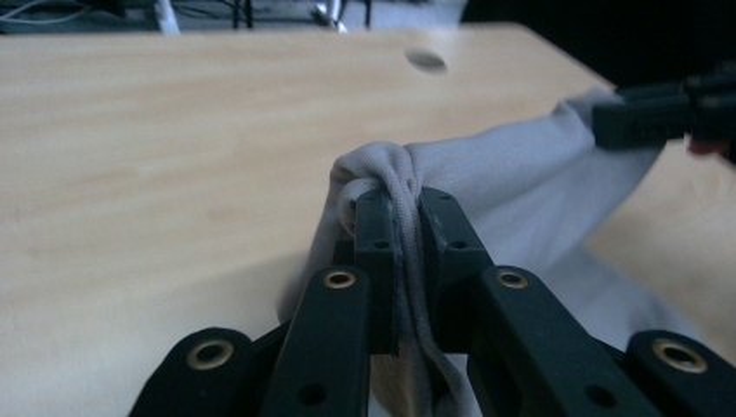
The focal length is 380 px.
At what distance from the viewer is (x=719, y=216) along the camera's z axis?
35.2cm

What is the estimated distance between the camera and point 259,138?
30.0 cm

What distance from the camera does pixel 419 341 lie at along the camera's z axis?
0.089 m

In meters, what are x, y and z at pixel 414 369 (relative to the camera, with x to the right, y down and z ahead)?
(0.011, 0.038, 0.089)

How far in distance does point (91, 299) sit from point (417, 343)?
0.185 metres

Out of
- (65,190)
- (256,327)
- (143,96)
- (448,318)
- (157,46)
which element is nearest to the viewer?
(448,318)

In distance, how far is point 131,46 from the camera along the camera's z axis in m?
0.352

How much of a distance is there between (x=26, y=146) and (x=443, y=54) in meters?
0.423

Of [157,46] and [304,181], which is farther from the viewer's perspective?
[157,46]

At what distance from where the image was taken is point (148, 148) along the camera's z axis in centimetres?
26.8

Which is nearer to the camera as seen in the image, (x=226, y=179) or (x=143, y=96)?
(x=226, y=179)

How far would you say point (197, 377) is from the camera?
5.4 centimetres

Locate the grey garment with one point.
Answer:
[528,174]

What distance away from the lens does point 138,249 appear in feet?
0.706

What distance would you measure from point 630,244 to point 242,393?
34.1cm

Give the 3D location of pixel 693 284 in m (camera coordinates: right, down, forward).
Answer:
(0.250, 0.058, 0.288)

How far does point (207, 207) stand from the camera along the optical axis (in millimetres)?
244

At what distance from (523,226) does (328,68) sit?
29.0 cm
